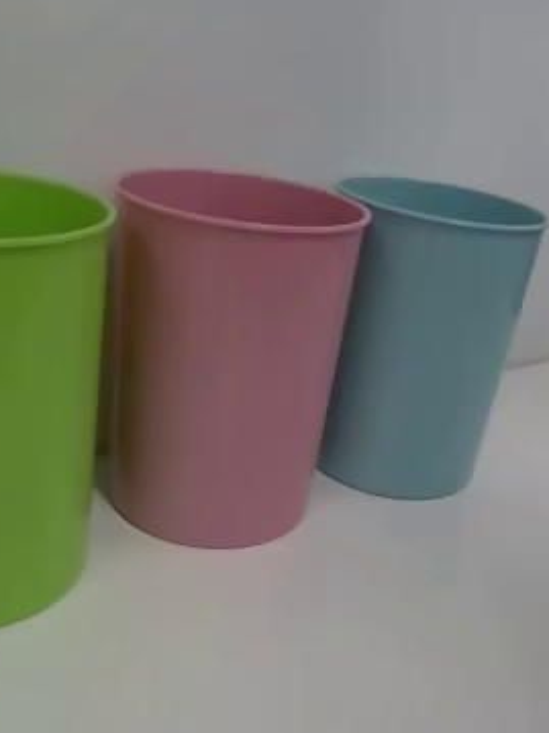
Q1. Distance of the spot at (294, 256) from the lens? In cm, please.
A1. 46.4 cm

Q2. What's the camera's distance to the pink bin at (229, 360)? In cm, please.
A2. 47.8 cm

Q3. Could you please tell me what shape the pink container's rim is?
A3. Round, seen as an oval

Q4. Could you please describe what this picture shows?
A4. Three open-topped containers, one lime green, one pink and one blue, stand side by side on a white surface in front of a plain pale wall.

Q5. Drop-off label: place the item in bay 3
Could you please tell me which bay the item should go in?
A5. Bay 3

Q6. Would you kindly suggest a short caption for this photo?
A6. Three colourful bins in a row

